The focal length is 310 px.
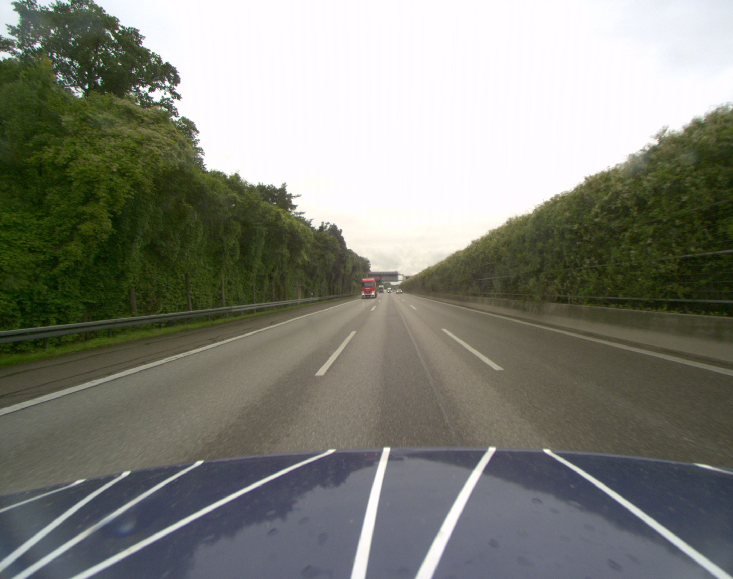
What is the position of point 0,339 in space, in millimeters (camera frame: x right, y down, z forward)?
(-8843, 1217, 8237)

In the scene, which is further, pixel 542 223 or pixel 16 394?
pixel 542 223

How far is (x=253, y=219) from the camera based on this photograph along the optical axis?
76.4 feet

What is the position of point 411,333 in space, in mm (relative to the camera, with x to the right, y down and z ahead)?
(1728, 1646, 11515)

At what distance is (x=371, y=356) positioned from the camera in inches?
308

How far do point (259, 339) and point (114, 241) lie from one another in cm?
710

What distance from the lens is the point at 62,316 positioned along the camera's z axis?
12.0 metres

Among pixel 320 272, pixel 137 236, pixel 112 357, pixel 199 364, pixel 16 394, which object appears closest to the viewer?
pixel 16 394

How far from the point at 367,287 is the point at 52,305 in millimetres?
47467

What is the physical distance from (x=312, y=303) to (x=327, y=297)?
1010 cm

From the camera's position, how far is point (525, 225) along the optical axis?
48.0 feet

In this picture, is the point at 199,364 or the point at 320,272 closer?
the point at 199,364

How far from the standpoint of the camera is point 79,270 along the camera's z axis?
1178cm

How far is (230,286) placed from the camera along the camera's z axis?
23.3 m

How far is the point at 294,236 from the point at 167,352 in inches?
839

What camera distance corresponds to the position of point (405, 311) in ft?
73.6

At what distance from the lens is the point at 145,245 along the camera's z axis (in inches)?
565

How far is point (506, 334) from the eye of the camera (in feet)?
33.5

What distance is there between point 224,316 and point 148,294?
20.7 feet

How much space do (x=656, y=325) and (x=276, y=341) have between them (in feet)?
34.6

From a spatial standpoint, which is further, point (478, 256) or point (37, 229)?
point (478, 256)

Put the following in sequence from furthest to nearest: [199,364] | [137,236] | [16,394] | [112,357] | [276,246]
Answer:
[276,246] → [137,236] → [112,357] → [199,364] → [16,394]

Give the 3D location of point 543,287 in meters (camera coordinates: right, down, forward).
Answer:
(7.15, -0.08, 12.01)
